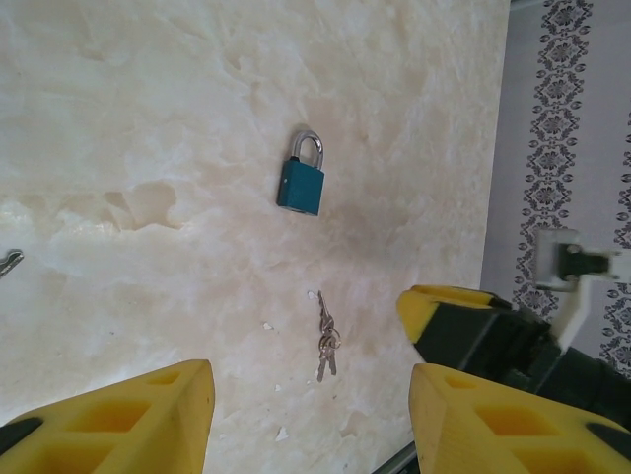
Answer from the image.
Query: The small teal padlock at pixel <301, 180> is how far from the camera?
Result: 286 millimeters
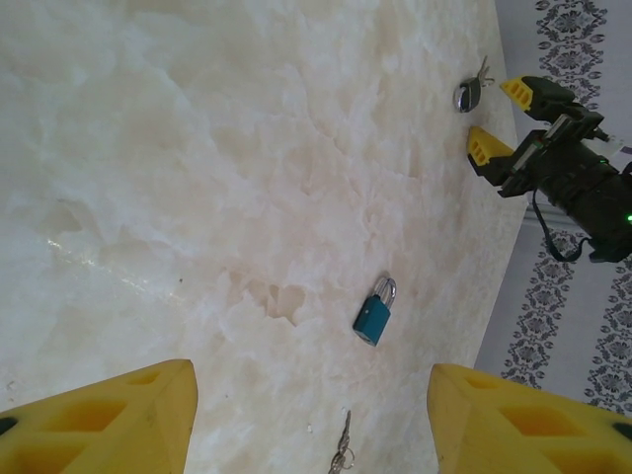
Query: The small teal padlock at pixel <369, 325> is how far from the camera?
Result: 345 millimeters
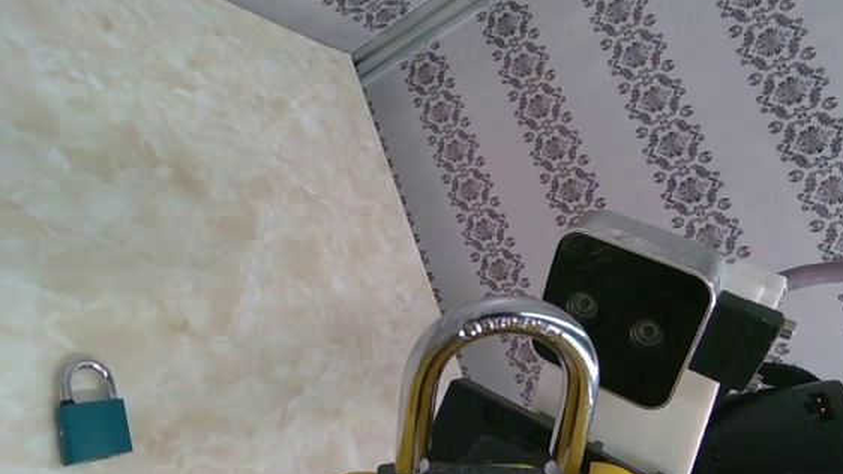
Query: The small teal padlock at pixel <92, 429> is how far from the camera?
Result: 348 millimeters
